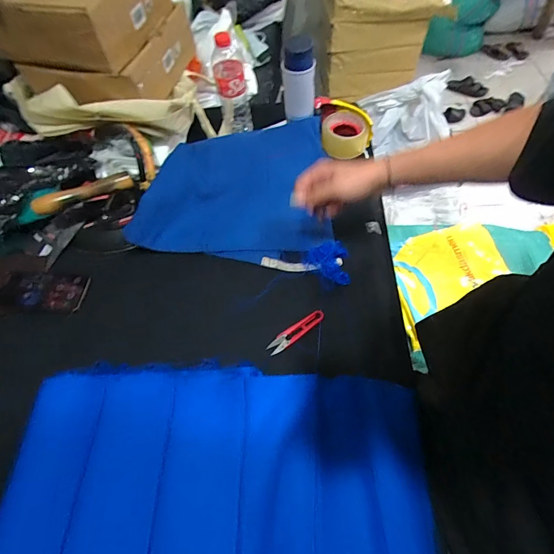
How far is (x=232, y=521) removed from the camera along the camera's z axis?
17.57 inches

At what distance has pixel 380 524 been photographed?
0.429m

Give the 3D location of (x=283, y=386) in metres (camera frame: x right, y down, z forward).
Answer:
(0.009, 0.148, 0.469)

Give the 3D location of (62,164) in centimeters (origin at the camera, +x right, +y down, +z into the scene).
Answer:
(-43.6, -22.9, 70.6)

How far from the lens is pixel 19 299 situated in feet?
2.019

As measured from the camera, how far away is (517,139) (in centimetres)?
42.9

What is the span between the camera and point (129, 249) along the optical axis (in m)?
0.671

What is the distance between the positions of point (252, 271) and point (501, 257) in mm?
696

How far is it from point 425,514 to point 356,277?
0.342 metres

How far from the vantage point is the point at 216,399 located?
0.479 metres

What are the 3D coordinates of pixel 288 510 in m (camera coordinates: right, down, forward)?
(0.015, 0.297, 0.442)

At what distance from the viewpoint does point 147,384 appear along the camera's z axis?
0.492 meters

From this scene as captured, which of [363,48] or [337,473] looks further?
[363,48]

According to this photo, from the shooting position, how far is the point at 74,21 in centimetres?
56.2

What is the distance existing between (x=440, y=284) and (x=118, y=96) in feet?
2.812

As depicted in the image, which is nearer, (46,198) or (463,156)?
(463,156)

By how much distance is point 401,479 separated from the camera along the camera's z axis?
1.472ft

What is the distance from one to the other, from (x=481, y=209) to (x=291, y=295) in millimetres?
839

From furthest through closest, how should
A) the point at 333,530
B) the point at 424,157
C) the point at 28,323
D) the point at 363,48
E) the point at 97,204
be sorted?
the point at 363,48
the point at 97,204
the point at 28,323
the point at 424,157
the point at 333,530

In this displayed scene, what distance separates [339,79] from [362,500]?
1.337 metres

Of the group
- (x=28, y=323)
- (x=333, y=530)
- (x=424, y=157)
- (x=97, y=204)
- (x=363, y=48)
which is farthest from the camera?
(x=363, y=48)

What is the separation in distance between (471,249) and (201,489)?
856 millimetres
